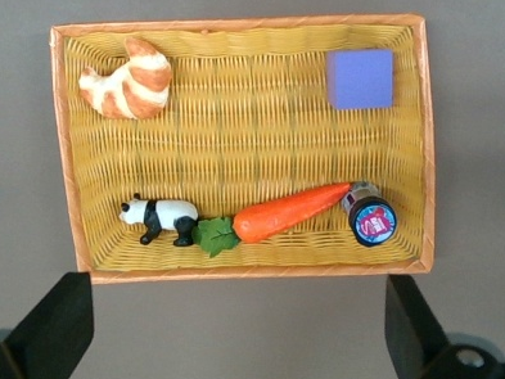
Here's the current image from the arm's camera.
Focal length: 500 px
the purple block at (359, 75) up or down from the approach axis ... up
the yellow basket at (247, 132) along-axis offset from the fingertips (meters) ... 0.430
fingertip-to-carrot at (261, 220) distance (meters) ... 0.410
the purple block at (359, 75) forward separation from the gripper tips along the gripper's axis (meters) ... 0.367
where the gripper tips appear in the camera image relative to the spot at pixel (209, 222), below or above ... below
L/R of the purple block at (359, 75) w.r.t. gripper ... right
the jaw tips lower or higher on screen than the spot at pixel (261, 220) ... lower
